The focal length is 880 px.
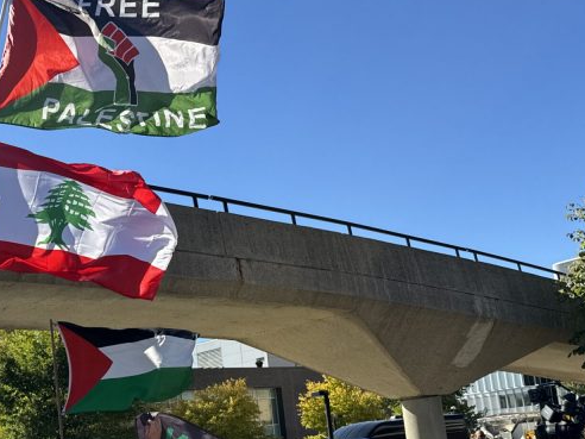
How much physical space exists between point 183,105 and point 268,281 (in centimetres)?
581

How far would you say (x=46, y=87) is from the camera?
961 cm

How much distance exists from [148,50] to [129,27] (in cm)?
34

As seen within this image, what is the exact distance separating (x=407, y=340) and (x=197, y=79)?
1034 cm

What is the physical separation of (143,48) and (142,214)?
6.48ft

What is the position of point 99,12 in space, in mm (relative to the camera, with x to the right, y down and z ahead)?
(-2239, -2386, 10203)

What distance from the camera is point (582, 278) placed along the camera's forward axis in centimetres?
2257

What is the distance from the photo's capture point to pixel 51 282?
13091 millimetres

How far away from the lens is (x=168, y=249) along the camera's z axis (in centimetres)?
1027

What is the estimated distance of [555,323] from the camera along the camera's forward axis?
2311cm

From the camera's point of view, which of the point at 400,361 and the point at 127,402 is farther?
the point at 400,361

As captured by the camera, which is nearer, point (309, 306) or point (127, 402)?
point (127, 402)

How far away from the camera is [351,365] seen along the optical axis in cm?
2023

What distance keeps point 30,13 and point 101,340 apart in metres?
3.81

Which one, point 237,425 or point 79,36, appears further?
point 237,425

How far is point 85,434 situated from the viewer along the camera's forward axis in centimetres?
3000

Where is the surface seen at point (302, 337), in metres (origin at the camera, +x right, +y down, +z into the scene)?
(0.22, 2.58, 19.18)

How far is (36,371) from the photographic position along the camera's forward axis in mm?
29660

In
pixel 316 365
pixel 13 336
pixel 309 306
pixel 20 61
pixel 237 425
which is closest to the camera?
pixel 20 61

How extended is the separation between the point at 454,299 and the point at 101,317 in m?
8.44

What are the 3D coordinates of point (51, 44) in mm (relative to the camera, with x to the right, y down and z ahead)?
(-2679, -1946, 9720)

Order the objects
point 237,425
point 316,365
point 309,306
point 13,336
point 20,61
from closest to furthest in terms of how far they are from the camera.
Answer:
point 20,61 < point 309,306 < point 316,365 < point 13,336 < point 237,425

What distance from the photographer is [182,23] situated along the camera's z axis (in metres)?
10.8
